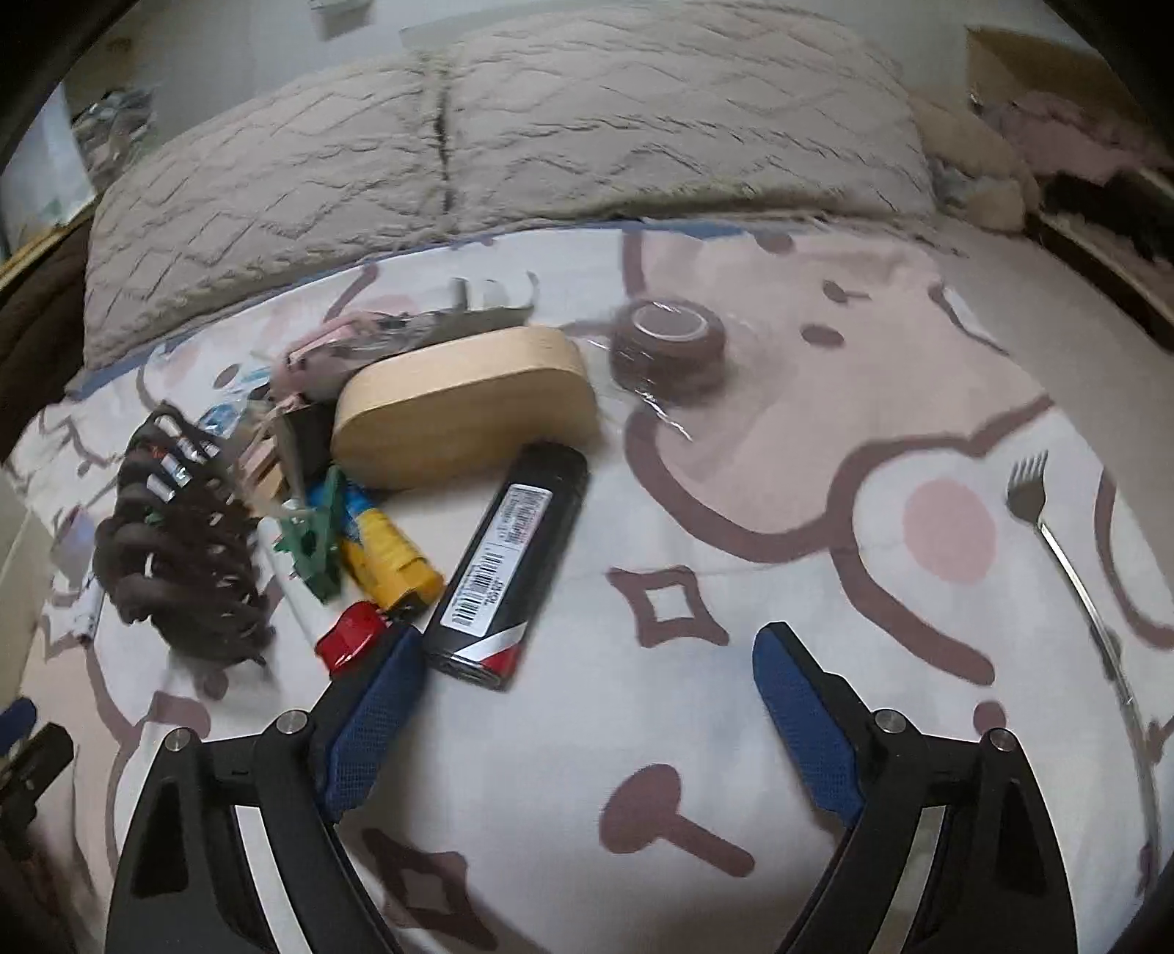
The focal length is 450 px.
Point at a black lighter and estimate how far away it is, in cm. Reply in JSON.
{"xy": [499, 584], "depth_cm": 11.5}
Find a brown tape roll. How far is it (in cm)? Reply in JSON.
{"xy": [666, 346], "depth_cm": 15.6}
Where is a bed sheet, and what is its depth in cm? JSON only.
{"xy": [833, 498], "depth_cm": 13.5}
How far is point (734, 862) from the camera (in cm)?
7.1
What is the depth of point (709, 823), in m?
0.078
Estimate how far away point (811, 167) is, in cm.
36.9
